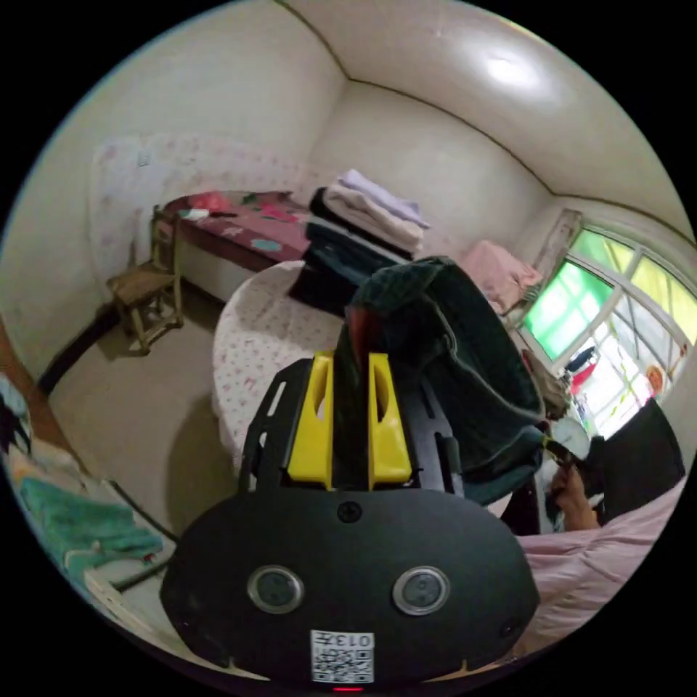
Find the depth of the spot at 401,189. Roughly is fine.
2.04 m
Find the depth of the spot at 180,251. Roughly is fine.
1.08 m
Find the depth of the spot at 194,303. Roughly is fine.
1.38 m
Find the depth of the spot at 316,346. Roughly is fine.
0.57 m
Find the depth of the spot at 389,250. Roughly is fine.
0.56 m
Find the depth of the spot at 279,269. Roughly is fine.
0.76 m
